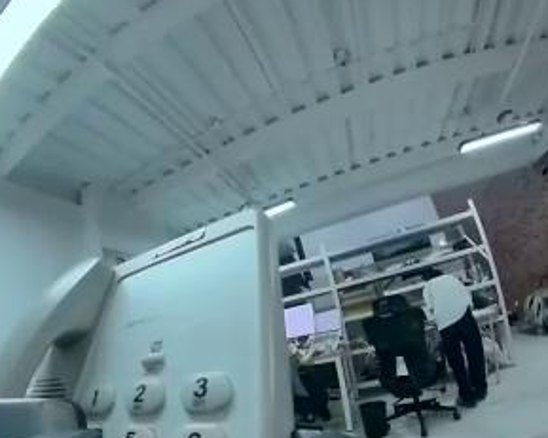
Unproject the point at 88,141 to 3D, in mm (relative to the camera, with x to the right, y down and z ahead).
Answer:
(-1535, -752, 2146)

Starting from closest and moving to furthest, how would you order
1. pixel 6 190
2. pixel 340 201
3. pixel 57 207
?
pixel 6 190
pixel 57 207
pixel 340 201

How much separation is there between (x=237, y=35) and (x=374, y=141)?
2.177 metres

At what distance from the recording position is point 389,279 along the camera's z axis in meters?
3.591

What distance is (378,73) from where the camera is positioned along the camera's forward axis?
2501mm

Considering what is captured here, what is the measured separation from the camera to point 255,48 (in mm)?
1986

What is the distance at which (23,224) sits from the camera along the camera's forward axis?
1.821m

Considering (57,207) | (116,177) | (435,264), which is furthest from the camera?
(435,264)

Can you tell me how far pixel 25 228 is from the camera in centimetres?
183.2

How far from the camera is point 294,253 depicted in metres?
6.235

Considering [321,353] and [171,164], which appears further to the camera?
[171,164]

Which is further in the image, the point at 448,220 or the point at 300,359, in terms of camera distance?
the point at 448,220

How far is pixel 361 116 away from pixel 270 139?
1.004 metres

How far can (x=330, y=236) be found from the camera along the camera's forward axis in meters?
6.167

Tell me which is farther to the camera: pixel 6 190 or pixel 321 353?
pixel 321 353

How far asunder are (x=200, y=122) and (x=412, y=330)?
241.9 centimetres

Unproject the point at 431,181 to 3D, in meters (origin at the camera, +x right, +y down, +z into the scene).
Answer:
(2.188, -0.581, 4.031)

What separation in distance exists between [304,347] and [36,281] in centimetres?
263.1

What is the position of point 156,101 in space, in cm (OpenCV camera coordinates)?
(-85.8, -95.3, 209.7)

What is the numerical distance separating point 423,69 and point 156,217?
3435 millimetres

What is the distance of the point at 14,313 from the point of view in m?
1.436

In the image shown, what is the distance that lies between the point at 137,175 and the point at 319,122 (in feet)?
6.124

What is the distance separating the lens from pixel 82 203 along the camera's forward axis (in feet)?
8.386
